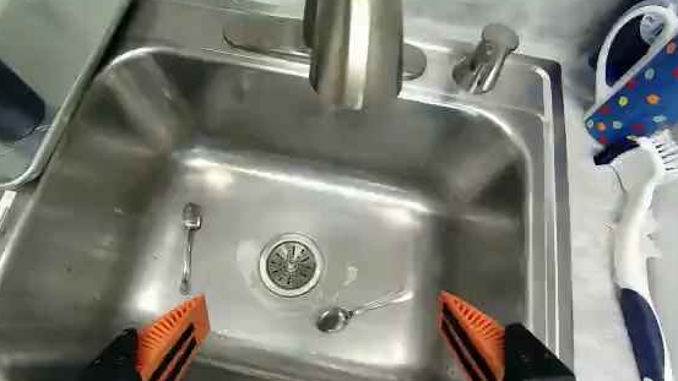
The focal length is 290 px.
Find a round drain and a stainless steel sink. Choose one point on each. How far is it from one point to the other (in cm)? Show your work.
Round drain: at (289, 265), depth ≈ 51.4 cm
Stainless steel sink: at (249, 199), depth ≈ 53.4 cm
Difference across the image ≈ 14.1 cm
Depth difference = 53.4 - 51.4 = 2.0 cm
Distance = √(difference across the image² + depth difference²) = √(14.1² + 2.0²) = 14.2 cm
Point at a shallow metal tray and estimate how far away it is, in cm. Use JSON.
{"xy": [45, 14], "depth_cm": 38.2}
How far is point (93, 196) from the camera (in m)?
0.39
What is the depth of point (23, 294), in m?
0.32
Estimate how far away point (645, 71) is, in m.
0.28
